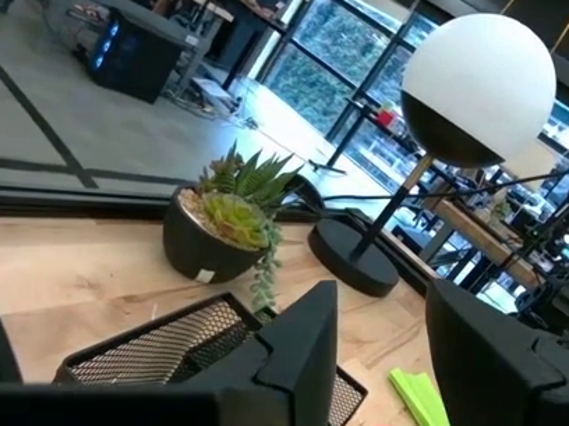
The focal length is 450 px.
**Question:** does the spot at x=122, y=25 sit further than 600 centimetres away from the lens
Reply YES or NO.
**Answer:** NO

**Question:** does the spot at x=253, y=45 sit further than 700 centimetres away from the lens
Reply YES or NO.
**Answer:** NO

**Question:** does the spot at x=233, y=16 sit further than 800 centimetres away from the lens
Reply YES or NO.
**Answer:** NO

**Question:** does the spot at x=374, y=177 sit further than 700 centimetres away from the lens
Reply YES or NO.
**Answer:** NO

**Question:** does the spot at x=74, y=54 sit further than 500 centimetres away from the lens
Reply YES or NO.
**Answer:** NO

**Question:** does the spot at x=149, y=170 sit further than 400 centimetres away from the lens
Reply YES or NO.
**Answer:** NO

